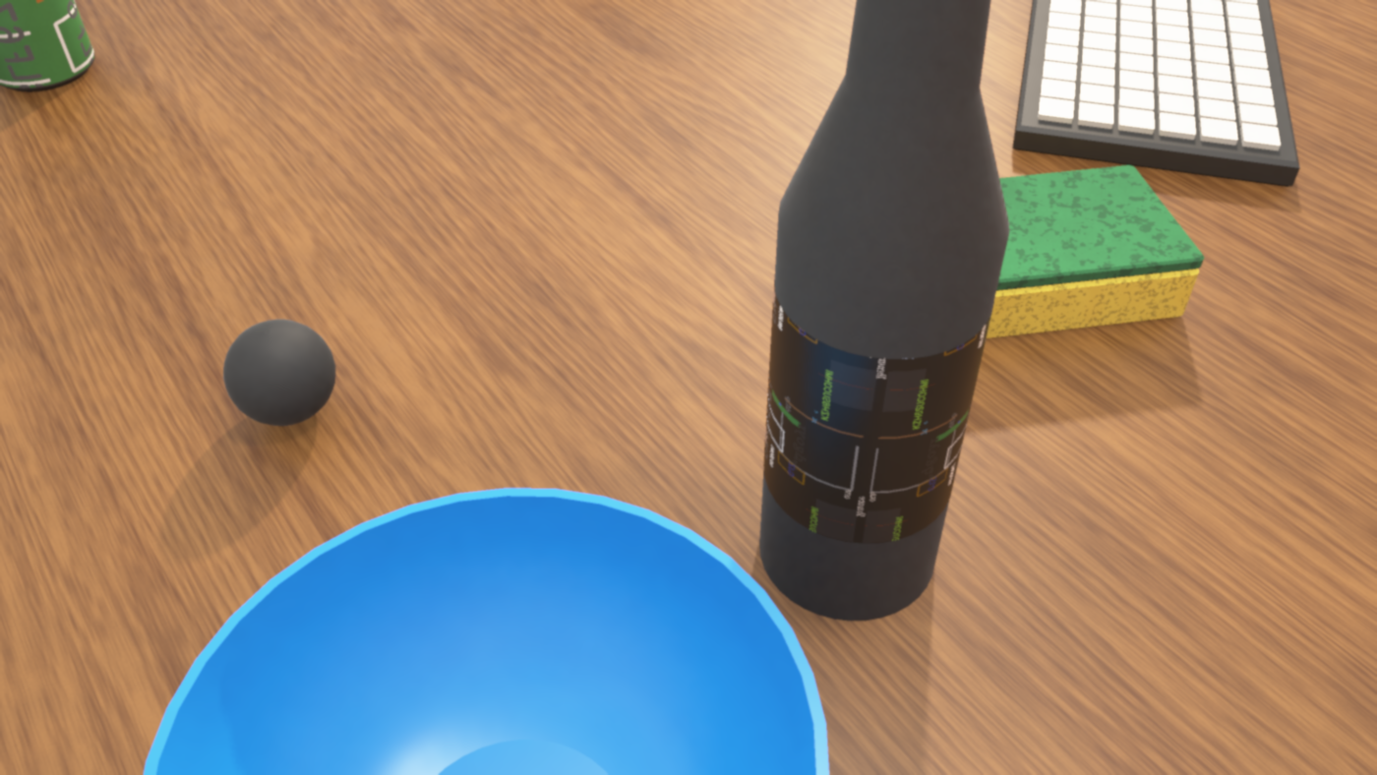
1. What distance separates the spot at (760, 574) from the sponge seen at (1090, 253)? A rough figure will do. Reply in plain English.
Approximately 19 cm.
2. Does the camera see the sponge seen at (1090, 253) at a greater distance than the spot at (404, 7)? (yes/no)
No
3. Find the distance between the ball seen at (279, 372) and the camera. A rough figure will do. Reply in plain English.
The ball seen at (279, 372) sits about 42 cm away.
